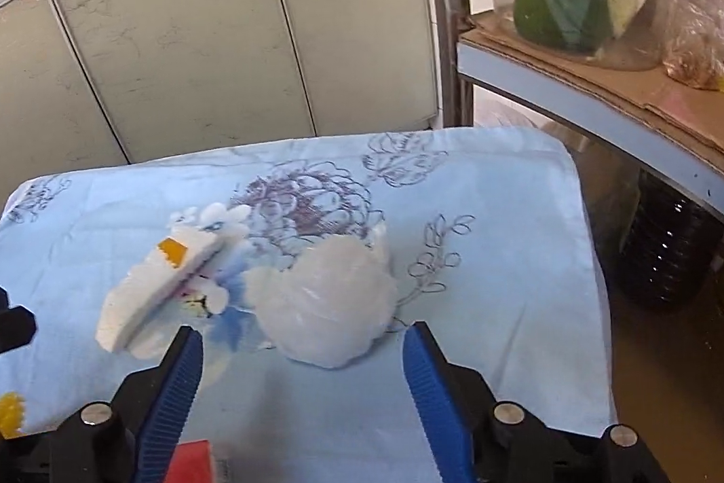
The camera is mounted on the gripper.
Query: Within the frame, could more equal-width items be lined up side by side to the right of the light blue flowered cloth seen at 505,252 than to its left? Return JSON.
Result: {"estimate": "no"}
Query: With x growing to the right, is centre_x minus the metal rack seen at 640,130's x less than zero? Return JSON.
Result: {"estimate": "yes"}
